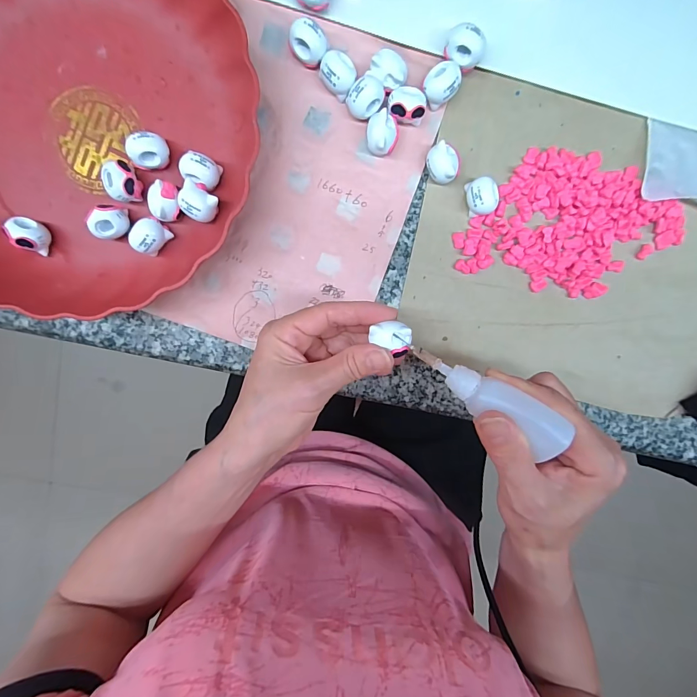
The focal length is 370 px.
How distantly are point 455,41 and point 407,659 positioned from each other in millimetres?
370

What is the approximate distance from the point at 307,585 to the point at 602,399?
0.878 ft

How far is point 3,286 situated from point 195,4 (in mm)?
223

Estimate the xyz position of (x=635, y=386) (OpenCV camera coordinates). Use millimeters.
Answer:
(237, 31, 302)

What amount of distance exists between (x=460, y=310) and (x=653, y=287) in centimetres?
15.6

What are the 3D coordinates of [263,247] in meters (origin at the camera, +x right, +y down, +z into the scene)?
(-0.065, -0.077, 0.280)

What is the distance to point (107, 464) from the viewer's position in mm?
1089

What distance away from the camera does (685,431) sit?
1.019 ft

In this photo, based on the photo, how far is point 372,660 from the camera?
0.18 metres

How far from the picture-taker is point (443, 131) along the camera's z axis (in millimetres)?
272

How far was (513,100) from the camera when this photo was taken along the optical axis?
0.27 meters

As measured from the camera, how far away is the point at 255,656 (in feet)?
0.57

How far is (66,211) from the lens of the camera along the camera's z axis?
0.27 metres

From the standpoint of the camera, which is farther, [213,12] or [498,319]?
[498,319]

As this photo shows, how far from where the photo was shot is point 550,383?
22.4cm

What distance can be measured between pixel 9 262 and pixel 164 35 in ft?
0.63

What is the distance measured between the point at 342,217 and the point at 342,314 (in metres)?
0.09

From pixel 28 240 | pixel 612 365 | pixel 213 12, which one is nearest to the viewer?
pixel 213 12

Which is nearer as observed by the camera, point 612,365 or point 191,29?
point 191,29

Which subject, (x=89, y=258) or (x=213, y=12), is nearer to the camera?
(x=213, y=12)

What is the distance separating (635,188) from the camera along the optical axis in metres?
0.27

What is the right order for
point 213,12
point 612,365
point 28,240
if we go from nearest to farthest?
point 213,12
point 28,240
point 612,365

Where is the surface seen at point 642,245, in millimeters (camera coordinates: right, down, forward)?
(229, -80, 286)
